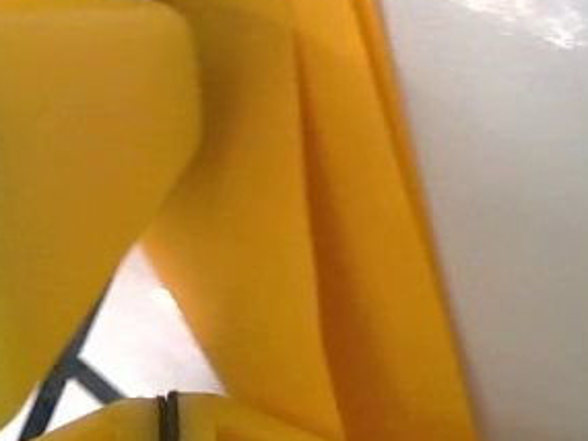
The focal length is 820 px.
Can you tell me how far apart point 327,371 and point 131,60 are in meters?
0.044

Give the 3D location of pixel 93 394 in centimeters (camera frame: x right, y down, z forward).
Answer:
(-2.8, 2.4, 11.3)

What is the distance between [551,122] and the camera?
0.270ft

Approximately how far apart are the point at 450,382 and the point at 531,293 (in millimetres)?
12

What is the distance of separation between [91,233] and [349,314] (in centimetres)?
3.6

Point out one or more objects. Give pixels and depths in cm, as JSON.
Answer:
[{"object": "paper", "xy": [277, 198], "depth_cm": 9.2}]

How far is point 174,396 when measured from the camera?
3.55 inches

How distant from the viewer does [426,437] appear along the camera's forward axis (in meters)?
0.092

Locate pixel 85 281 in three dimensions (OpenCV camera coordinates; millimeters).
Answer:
(-17, 5, 67)

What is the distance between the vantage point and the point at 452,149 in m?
0.087

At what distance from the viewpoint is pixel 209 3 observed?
0.090 metres

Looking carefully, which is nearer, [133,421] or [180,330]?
[133,421]

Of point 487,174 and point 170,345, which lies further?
point 170,345

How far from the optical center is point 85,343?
0.366 ft

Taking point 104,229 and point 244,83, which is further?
point 244,83

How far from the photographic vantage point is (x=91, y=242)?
6.6 centimetres

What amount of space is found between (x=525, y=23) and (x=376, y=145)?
0.019 meters

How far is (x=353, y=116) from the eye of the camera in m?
0.088
